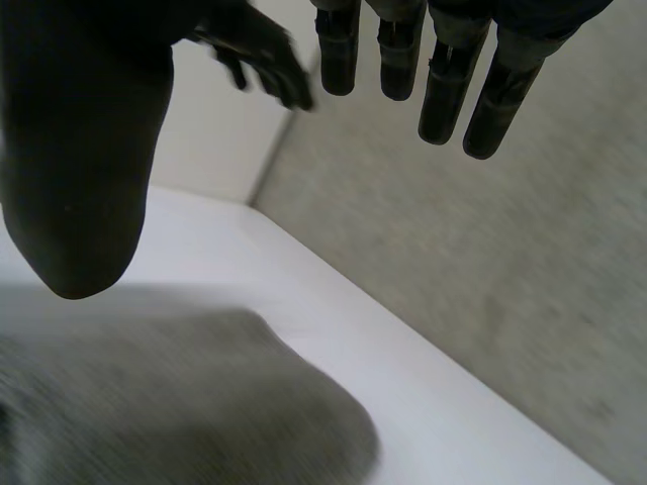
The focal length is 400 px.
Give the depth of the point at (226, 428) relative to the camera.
about 297 millimetres
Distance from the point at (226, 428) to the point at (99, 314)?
about 152 millimetres
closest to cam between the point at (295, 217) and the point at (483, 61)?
the point at (483, 61)
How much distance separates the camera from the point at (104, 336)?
about 323 millimetres
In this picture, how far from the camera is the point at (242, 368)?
about 372 millimetres
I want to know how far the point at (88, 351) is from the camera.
about 302 millimetres
